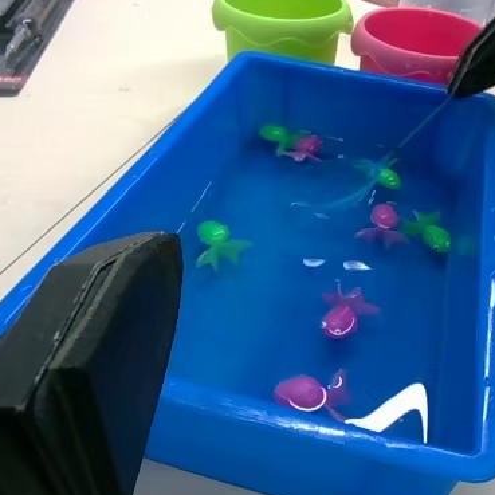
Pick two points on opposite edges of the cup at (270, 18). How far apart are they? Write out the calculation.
Real size ≈ 11.0 cm
Opposite edges: (212, 16), (351, 22)
Apparent size = sqrt((351 - 212)^2 + (22 - 16)^2) = 139 px
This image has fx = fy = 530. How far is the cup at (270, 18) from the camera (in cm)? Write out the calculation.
Distance from the camera = focal length * real size / apparent size = 530 * 11.0 / 139 = 41.9 cm
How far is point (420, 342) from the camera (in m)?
0.264
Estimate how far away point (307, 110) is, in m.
0.376
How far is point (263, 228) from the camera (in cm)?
32.4
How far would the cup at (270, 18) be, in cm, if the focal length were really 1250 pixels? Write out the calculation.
Distance from the camera = focal length * real size / apparent size = 1250 * 11.0 / 139 = 98.9 cm
